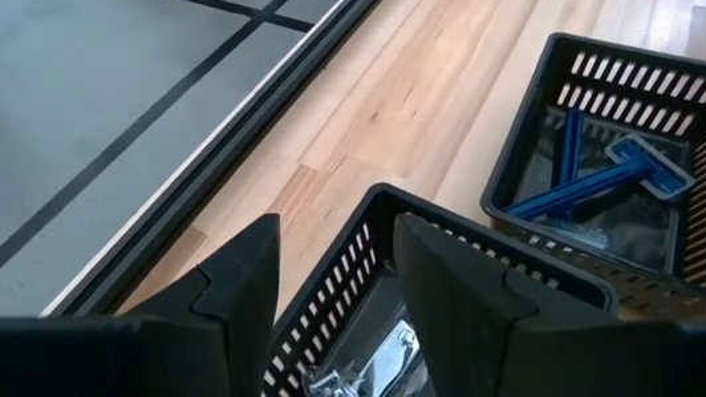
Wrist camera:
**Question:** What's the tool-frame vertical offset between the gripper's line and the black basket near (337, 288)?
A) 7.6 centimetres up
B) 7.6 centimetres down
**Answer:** B) 7.6 centimetres down

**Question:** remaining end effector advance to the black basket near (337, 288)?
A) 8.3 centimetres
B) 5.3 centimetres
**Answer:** A) 8.3 centimetres

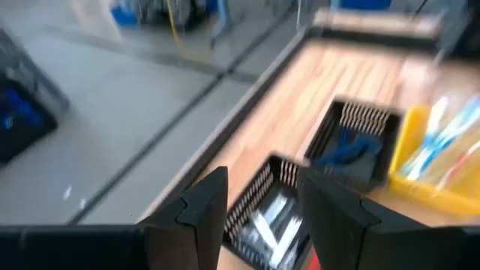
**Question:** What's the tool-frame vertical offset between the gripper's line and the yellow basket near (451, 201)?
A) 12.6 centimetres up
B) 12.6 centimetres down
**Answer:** B) 12.6 centimetres down

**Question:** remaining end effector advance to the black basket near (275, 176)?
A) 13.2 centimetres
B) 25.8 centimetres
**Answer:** B) 25.8 centimetres

